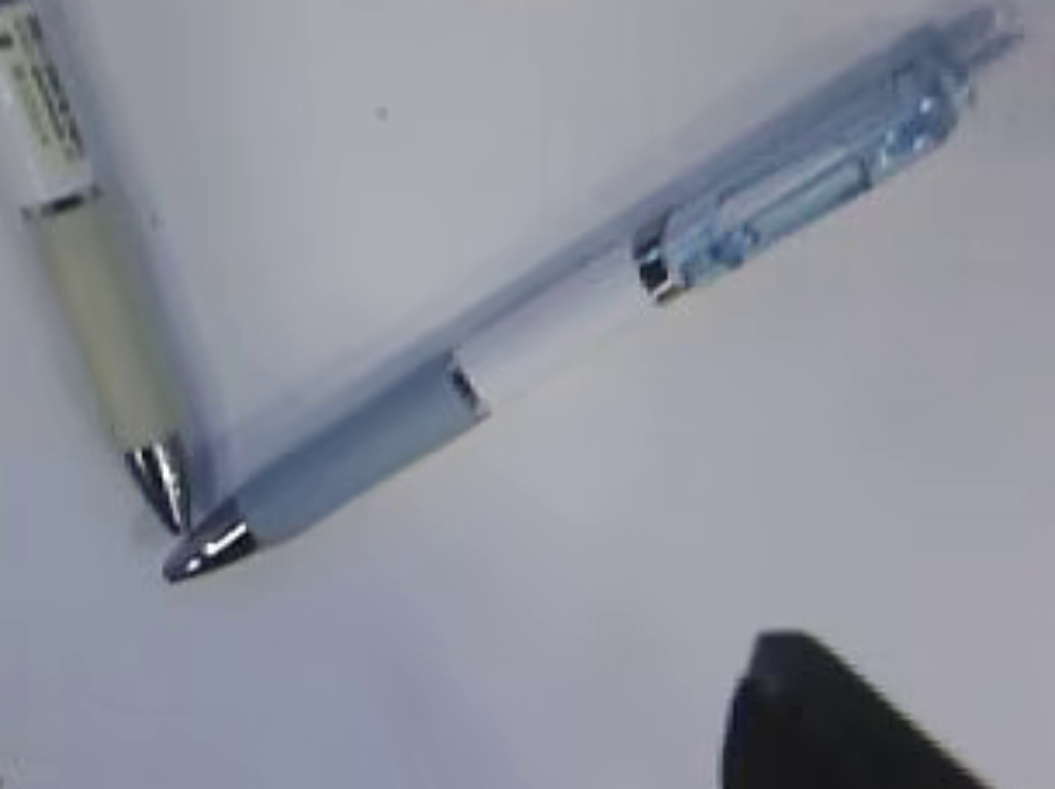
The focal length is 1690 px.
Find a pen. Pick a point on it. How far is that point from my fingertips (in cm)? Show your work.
Where the fingertips would meet: at (351, 688), depth ≈ 12.1 cm
Pen: at (887, 112), depth ≈ 24.2 cm
Forward = object depth − fingertip depth = 24.2 − 12.1 = 12.1 cm
Right of the fingertips ≈ 7.5 cm
Down from the fingertips ≈ -5.7 cm
Straight-line distance = √(forward² + right² + down²) = √(12.1² + 7.5² + (-5.7)²) = 15.3 cm
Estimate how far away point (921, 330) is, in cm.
25.9
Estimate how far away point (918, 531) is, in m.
0.268
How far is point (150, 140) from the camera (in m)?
0.248
